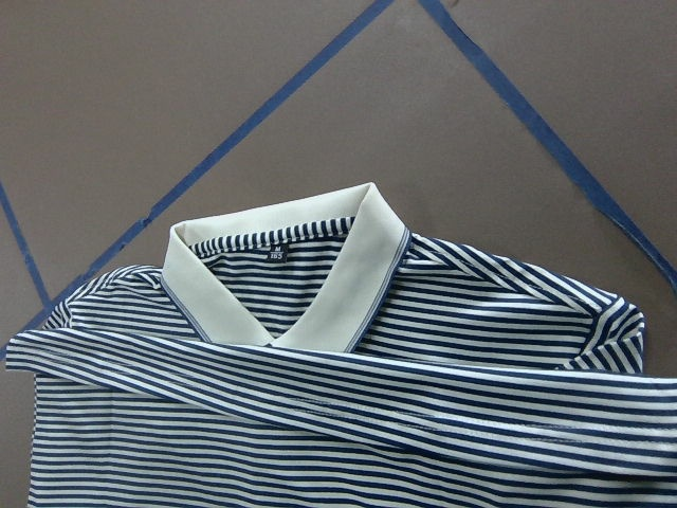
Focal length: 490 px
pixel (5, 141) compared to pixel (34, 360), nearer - Pixel (34, 360)
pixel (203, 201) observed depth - 14.7 inches
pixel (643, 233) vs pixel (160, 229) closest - Pixel (643, 233)
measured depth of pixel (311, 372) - 12.3 inches
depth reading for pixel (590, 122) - 10.9 inches
